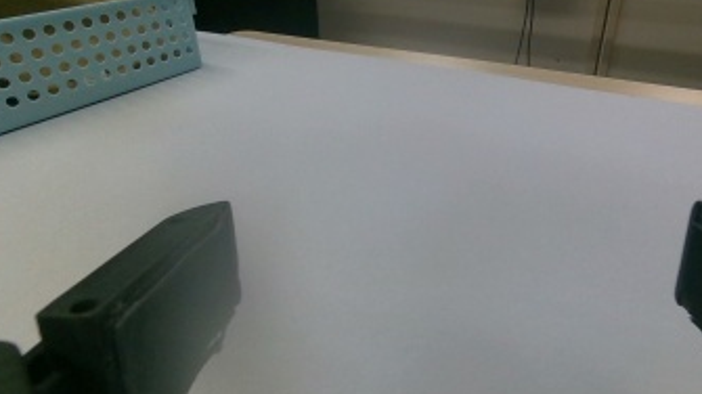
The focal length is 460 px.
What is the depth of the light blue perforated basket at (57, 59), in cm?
37.9
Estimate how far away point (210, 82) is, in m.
0.452
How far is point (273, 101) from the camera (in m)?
0.407
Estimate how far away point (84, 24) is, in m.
0.388
